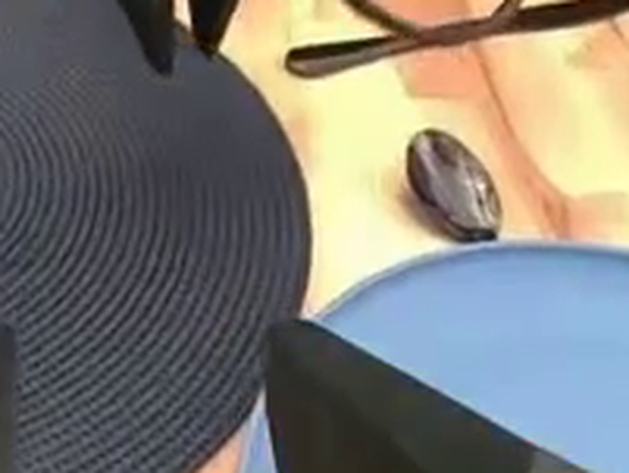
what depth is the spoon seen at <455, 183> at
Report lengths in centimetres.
46.2 cm
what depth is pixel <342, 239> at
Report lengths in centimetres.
44.9 cm
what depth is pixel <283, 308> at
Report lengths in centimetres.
41.3 cm
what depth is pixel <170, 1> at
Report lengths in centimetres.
41.6 cm
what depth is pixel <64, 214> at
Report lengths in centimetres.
42.3 cm
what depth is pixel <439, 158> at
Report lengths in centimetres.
46.7 cm
